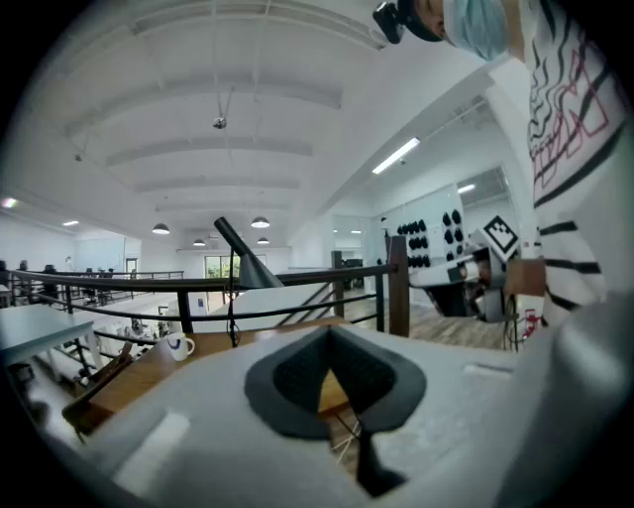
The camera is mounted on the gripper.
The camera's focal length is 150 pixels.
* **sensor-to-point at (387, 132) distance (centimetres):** 125
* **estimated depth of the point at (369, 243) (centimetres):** 445
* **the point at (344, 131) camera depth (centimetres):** 201
